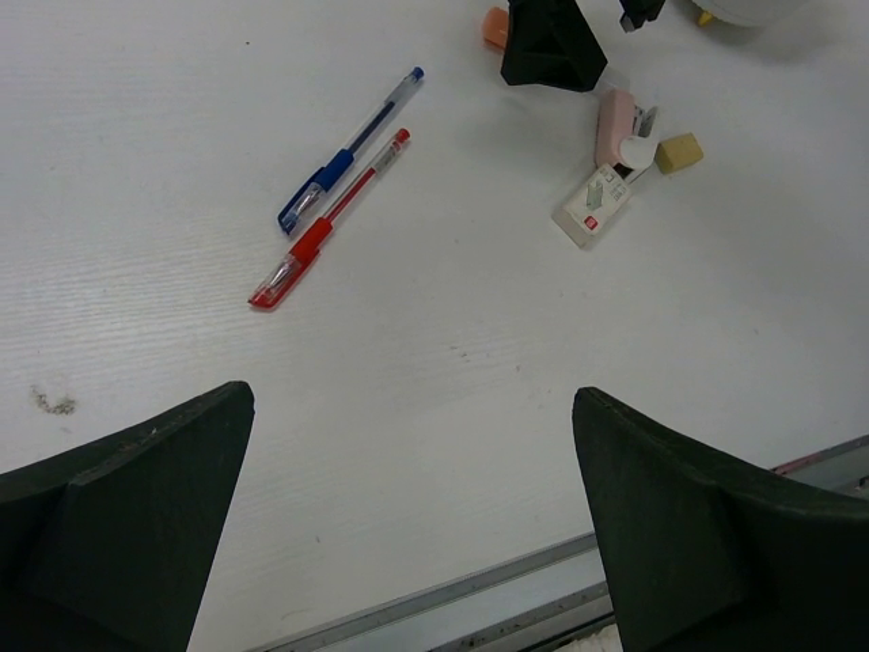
> If I drag the white eraser at (594,207) straight toward the red pen at (326,224), which way does it move in the image, right or left?
A) left
B) right
A
> If this shot were printed on clear film and looked at from the front, would the tan block at (679,151) appear on the right or left of the red pen at (326,224)?
A) left
B) right
B
> For someone standing behind the camera and looking the same way, is the tan block at (679,151) to their left or right?
A) left
B) right
B
> If the gripper were directly over the blue pen at (340,162) but should be over the white eraser at (594,207), which way should it shift to correct the error, left or right?
A) right
B) left
A
> After mirroring the image left-to-right, on which side of the gripper, right or left, would the blue pen at (340,162) sit?
A) left
B) right
B
